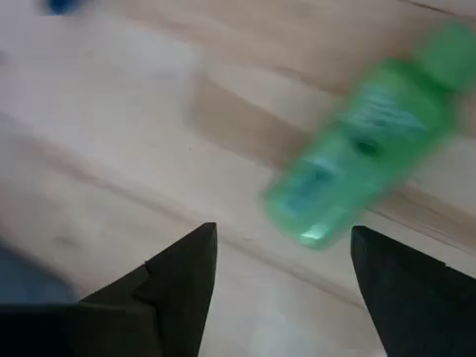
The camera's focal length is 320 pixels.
The span of the green bottle at (371, 130) along its longest direction is 9.2cm.
The width across the green bottle at (371, 130) works out to 3.1cm.
